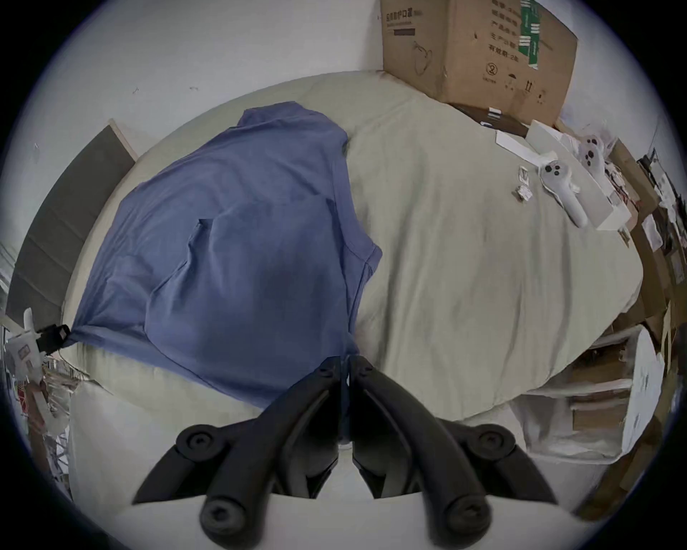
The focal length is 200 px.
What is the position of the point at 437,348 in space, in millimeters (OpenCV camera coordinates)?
(69, 54, 132)

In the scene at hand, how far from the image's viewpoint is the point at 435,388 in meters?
0.121

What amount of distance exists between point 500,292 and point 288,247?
0.637 feet

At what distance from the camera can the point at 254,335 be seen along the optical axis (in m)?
0.149

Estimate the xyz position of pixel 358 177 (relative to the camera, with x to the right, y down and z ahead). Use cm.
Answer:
(1.8, -11.4, 21.9)

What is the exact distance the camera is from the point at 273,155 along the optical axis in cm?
26.4

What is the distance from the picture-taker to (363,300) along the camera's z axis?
15.4 cm

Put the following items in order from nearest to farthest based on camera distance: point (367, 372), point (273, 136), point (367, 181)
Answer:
point (367, 372) → point (367, 181) → point (273, 136)

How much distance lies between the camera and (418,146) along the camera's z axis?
246 mm

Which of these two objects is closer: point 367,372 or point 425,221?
point 367,372

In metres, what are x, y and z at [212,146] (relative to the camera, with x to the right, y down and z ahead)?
(-0.301, -0.297, 0.342)

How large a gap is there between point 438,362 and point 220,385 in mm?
174

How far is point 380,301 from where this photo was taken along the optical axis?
0.152 m

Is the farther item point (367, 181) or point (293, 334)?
point (367, 181)

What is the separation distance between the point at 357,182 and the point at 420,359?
190mm

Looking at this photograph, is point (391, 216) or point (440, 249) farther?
point (391, 216)

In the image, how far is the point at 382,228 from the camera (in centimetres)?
18.3

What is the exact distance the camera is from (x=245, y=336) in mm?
149

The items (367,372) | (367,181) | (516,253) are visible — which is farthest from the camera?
(367,181)

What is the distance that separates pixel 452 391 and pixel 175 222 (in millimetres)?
385

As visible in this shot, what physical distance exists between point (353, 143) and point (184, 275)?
0.921 feet

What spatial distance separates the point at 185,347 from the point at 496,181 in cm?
41.5

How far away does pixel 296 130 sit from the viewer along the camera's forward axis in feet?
0.983
